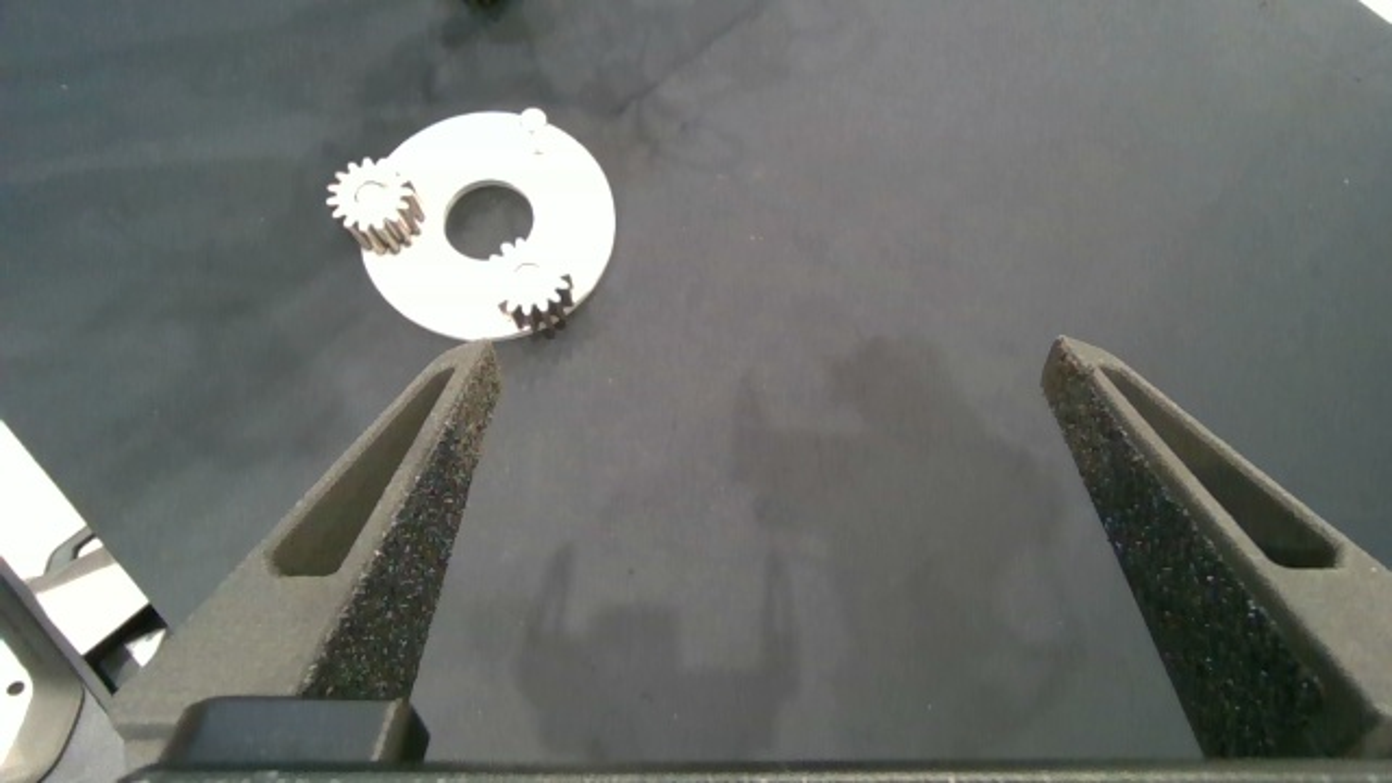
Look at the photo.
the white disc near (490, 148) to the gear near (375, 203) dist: 0.071 meters
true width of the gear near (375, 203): 0.047 meters
